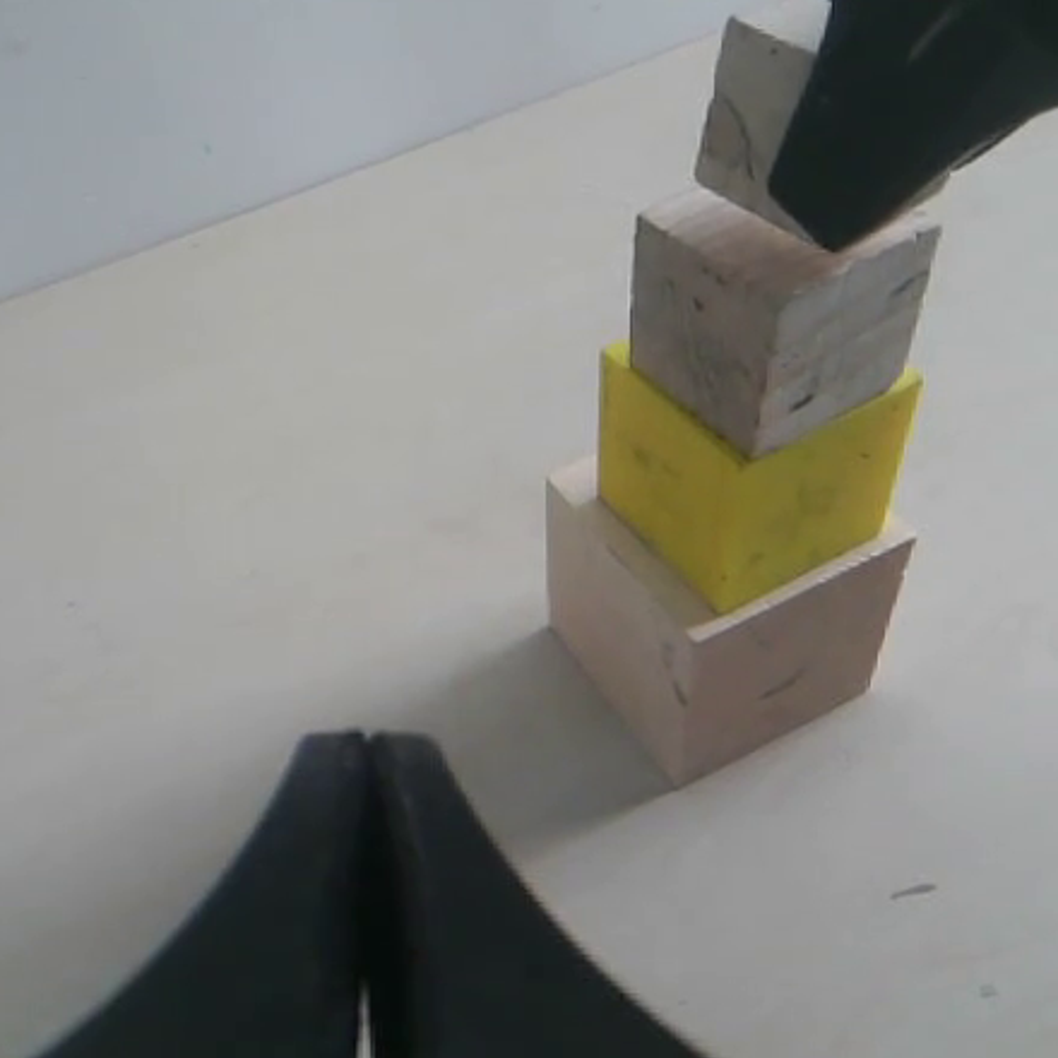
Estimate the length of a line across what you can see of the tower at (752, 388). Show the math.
Actual size ~ 8.2 cm
Edge pixels: (613, 345), (907, 437)
Apparent size = sqrt((907 - 613)**2 + (437 - 345)**2) = 308 px
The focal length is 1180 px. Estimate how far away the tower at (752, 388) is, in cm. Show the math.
Distance = focal length * actual size / apparent size = 1180 * 8.2 / 308 = 31.4 cm
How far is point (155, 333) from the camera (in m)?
0.600
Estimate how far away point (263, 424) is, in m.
0.541
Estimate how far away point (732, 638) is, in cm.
34.1
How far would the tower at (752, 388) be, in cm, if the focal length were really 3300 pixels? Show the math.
Distance = focal length * actual size / apparent size = 3300 * 8.2 / 308 = 87.9 cm
